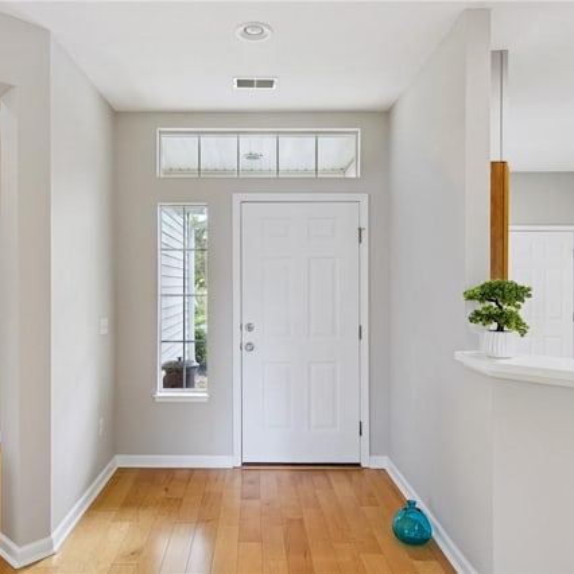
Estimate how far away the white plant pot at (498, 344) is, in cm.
191.8
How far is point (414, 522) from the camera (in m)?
2.442
